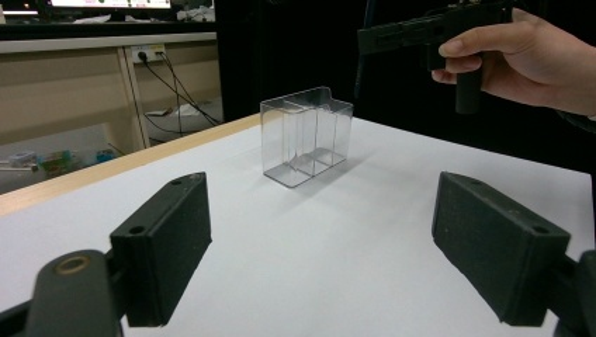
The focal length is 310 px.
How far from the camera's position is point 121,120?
59.73 inches

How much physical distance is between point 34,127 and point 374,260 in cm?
153.4

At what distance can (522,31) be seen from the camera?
25.6cm

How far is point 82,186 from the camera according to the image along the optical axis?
1.358 ft

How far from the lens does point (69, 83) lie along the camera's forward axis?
1288 mm

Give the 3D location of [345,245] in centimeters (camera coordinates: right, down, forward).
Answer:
(4.7, 7.7, 30.6)

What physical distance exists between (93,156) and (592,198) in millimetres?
2071

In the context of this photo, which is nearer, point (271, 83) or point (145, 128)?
point (271, 83)

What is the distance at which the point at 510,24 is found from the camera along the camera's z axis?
0.26 m

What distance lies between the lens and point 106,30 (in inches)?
48.72

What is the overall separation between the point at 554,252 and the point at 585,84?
0.30m

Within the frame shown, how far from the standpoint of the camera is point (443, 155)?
1.633 feet

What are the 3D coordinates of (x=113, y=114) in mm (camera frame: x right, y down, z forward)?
(-899, -263, 1475)

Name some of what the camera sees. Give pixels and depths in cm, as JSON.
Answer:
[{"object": "organizer", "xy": [305, 138], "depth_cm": 37.4}]

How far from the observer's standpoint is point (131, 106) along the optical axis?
59.39 inches

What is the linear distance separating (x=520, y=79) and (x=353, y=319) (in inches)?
11.04

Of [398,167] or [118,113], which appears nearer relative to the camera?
[398,167]

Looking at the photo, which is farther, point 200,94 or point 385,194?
point 200,94
